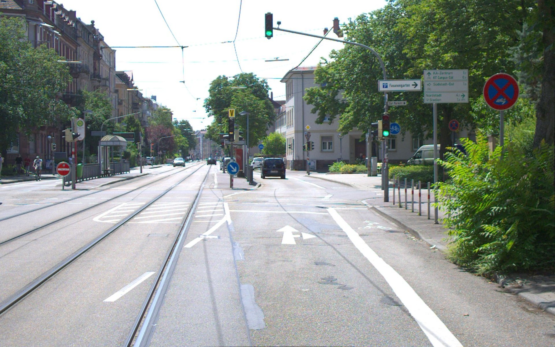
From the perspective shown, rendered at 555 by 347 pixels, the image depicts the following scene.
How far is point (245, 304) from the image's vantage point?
404 inches

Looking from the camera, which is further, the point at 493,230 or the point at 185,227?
the point at 185,227

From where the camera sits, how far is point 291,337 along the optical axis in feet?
27.8

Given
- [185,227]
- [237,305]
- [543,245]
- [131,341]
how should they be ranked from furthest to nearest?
[185,227], [543,245], [237,305], [131,341]

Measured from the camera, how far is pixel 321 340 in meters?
8.29

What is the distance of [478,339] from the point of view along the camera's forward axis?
877 cm

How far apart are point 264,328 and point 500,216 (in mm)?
6528

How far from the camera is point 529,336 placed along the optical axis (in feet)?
29.4

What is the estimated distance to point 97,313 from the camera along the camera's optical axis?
31.2 ft

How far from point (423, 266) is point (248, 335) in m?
6.74

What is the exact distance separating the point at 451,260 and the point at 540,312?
5.52m

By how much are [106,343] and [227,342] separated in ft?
3.26

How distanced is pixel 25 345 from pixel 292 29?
27390 mm

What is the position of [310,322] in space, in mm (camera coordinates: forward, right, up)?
(9254, 328, -1415)

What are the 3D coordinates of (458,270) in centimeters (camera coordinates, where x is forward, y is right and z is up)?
(1428, 263, -144)

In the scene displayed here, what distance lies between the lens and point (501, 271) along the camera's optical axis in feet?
44.1

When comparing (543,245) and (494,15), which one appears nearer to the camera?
(543,245)

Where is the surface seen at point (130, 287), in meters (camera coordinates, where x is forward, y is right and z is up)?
(11.23, -1.65, -1.32)

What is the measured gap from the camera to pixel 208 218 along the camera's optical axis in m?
24.3

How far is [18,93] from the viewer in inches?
2969

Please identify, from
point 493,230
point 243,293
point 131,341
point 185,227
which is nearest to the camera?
point 131,341

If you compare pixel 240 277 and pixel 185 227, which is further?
pixel 185 227

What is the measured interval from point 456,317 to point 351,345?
6.84 feet
